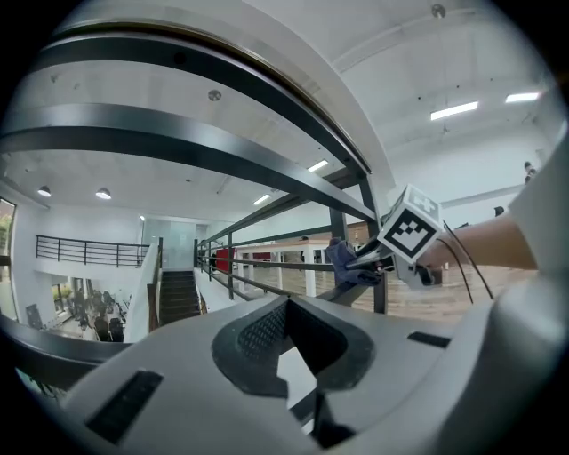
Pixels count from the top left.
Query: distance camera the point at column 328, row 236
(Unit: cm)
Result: The estimated depth of the point at column 328, row 236 from the camera is 488.3 centimetres.
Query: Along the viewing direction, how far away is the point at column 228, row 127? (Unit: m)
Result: The point at column 228, row 127 sits 2.755 metres from the camera.
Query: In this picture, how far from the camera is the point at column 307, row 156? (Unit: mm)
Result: The range from the camera to the point at column 307, row 156 is 3844 millimetres.
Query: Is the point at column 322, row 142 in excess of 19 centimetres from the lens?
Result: Yes.
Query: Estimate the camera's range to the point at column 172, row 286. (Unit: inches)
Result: Looking through the camera, the point at column 172, row 286 is about 144.3 inches away.
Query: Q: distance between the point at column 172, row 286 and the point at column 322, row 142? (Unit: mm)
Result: distance from the point at column 172, row 286 to the point at column 322, row 142 is roughly 5766 millimetres
